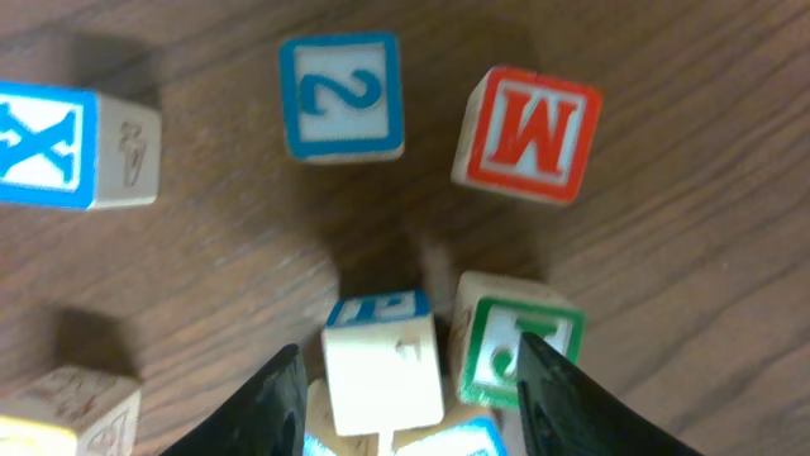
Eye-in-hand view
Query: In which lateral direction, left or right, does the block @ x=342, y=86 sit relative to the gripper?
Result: The answer is left.
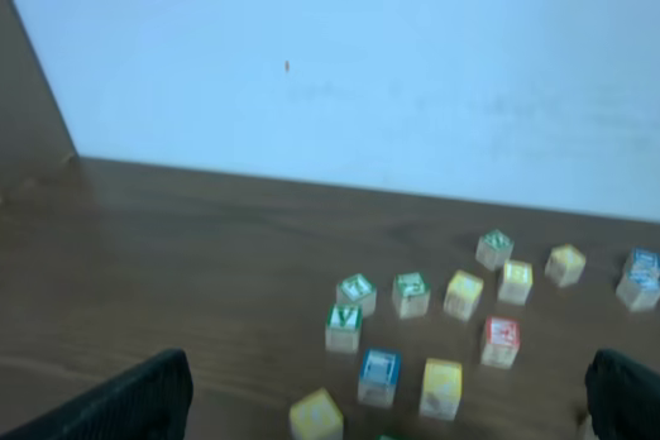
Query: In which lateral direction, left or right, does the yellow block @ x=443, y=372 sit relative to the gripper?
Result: The answer is right.
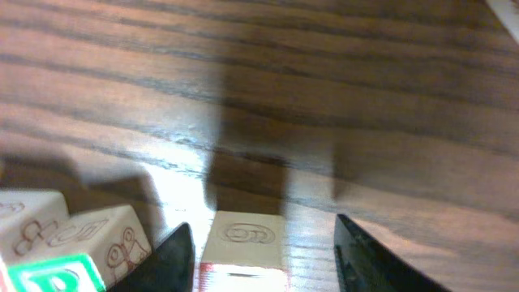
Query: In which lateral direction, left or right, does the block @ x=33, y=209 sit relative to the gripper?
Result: The answer is left.
